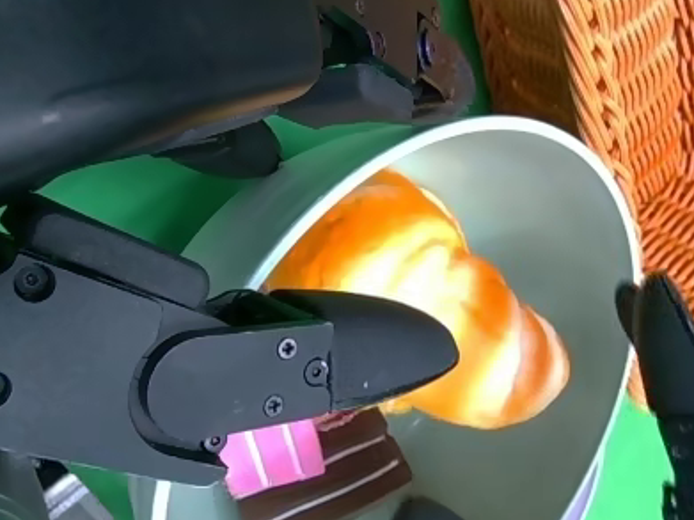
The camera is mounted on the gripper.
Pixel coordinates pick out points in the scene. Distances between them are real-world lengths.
A straight line from the spot at pixel x=496, y=167 to the spot at pixel x=84, y=4 would be 20.2 cm long.
The spot at pixel x=20, y=346 has a depth from the camera of 8.4 cm.
Between the spot at pixel x=496, y=167 and the spot at pixel x=206, y=417, the one that comes first in depth is the spot at pixel x=206, y=417.
